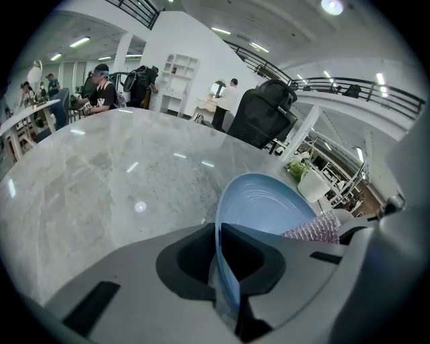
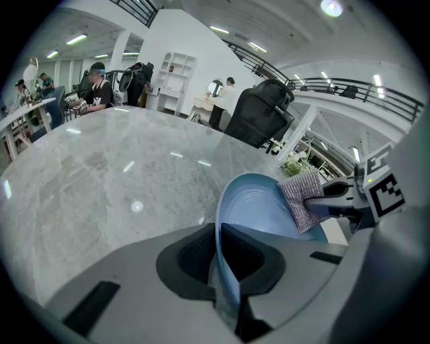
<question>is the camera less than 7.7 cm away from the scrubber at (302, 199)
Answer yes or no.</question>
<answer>no</answer>
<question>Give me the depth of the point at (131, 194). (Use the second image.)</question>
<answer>Its depth is about 10.3 cm.</answer>
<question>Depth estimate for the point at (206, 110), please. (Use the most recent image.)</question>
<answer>It's roughly 267.0 cm from the lens.</answer>
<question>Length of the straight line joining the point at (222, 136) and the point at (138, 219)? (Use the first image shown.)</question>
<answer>Close to 40.9 cm.</answer>
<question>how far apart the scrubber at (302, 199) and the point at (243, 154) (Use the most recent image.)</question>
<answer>Looks like 23.4 cm.</answer>
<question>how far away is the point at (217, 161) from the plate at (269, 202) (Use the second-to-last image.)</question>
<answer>Roughly 14.8 cm in a straight line.</answer>
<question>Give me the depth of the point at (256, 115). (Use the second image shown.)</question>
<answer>Roughly 61.6 cm.</answer>
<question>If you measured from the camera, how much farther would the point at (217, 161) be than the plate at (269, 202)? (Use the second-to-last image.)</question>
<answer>It's 5.9 cm farther away.</answer>
